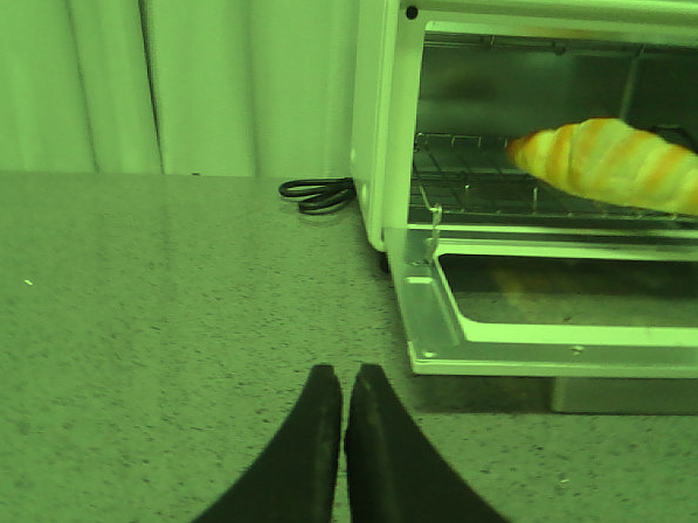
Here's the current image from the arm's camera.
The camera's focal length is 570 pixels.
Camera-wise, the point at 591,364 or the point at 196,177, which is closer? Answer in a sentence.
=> Of the two, the point at 591,364 and the point at 196,177, the one nearest the camera is the point at 591,364.
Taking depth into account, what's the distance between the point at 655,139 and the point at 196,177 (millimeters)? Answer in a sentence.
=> The 3D distance between the point at 655,139 and the point at 196,177 comes to 462 millimeters.
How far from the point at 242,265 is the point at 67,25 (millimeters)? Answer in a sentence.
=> A straight line from the point at 67,25 to the point at 242,265 would be 347 millimeters long.
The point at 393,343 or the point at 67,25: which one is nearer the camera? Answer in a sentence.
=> Of the point at 393,343 and the point at 67,25, the shallower in depth is the point at 393,343.
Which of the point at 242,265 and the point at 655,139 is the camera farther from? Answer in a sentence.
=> Of the pair the point at 242,265 and the point at 655,139, the one farther out is the point at 242,265.
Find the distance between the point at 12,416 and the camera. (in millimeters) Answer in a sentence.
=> The z-distance from the camera to the point at 12,416 is 281 millimeters.
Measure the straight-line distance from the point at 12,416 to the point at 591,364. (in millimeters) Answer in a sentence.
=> The real-world distance between the point at 12,416 and the point at 591,364 is approximately 282 millimeters.
